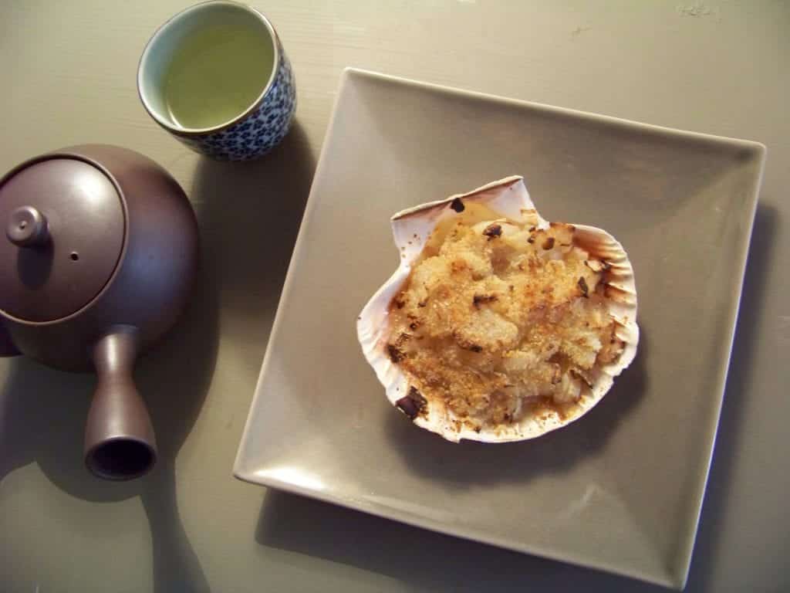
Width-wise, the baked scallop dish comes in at 4.9 inches.
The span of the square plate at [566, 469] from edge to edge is 8.4 inches.
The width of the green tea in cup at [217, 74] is 2.3 inches.
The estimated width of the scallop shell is 4.9 inches.
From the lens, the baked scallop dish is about 14.8 inches away.
